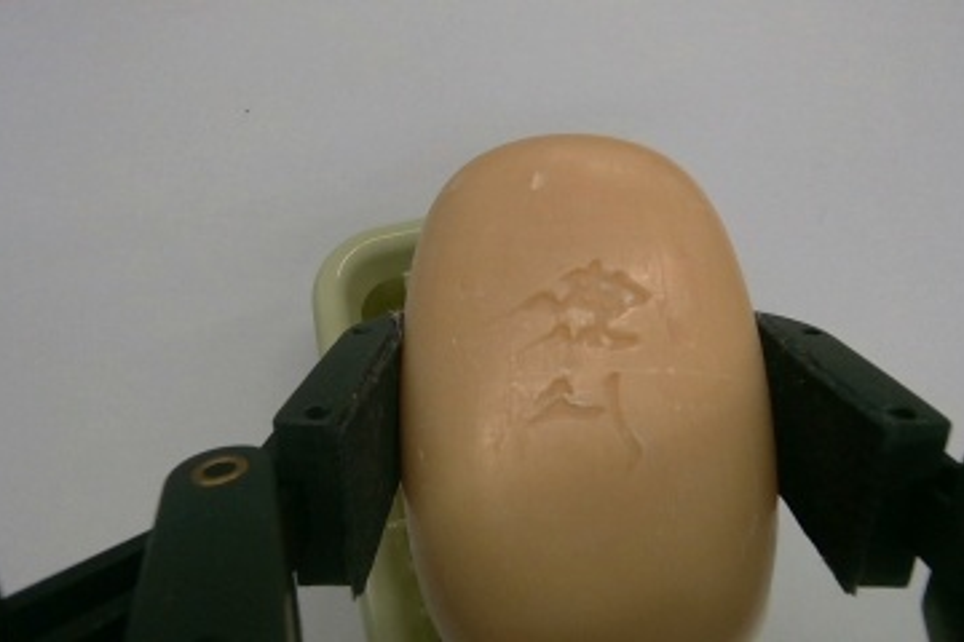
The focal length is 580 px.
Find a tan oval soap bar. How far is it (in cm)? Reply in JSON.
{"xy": [590, 482], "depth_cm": 7.1}
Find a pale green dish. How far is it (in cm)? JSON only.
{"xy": [360, 279], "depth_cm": 15.3}
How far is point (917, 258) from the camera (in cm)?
19.8
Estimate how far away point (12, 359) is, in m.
0.167
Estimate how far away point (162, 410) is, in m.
0.162
